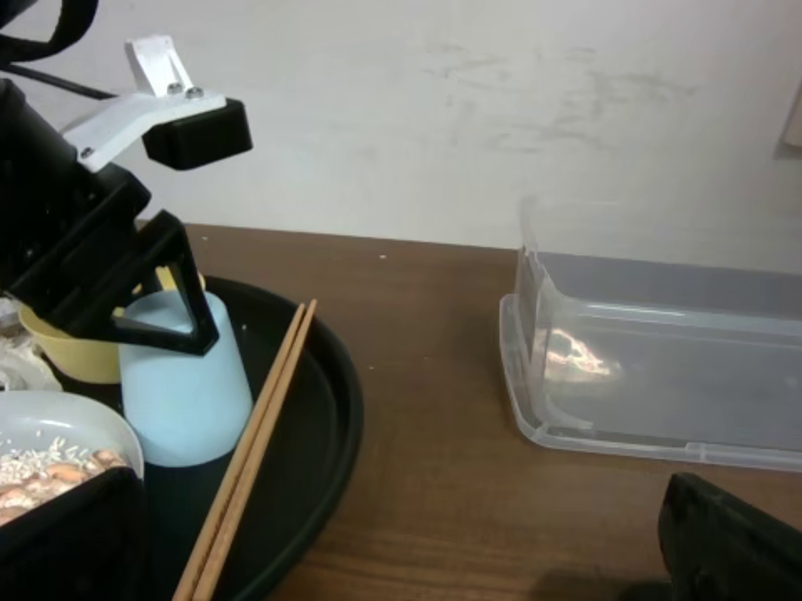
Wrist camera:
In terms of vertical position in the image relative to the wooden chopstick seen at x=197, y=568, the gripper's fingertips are further up.
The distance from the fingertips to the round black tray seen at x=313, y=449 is 249 mm.
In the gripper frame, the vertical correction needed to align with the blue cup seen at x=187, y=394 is 103 mm down.
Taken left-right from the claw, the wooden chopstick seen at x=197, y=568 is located 94 mm to the left.
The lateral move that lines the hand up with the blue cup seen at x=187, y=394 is 119 mm to the left.
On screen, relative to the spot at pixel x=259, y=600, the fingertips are higher.
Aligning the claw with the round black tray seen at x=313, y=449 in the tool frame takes 54 mm to the left and 151 mm down.
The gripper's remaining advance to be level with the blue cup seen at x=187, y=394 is 180 mm.
